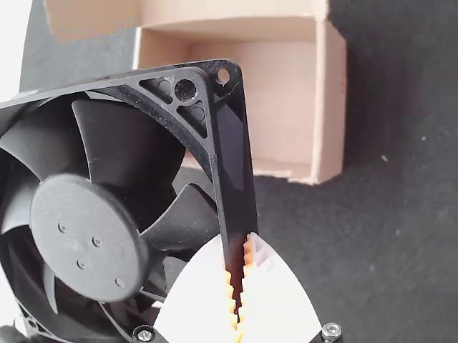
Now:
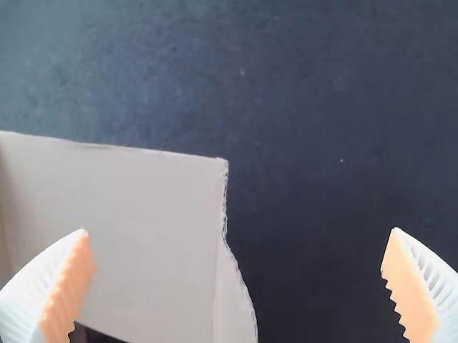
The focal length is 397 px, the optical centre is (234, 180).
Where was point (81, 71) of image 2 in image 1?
out of view
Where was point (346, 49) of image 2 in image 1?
out of view
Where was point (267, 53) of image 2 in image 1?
out of view
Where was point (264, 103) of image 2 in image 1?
out of view
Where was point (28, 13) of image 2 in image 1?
out of view
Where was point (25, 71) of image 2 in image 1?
out of view
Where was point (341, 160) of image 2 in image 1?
out of view
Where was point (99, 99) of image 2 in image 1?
out of view
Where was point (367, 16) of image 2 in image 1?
out of view
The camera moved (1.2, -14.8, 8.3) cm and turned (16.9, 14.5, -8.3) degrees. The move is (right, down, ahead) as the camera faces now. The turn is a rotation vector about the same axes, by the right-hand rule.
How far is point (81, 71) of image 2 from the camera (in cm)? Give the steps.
In image 1: out of view, so can't triangulate
Estimated depth ≈ 39.8 cm
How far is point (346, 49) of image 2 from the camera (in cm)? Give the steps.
In image 1: out of view, so can't triangulate
Estimated depth ≈ 34.2 cm
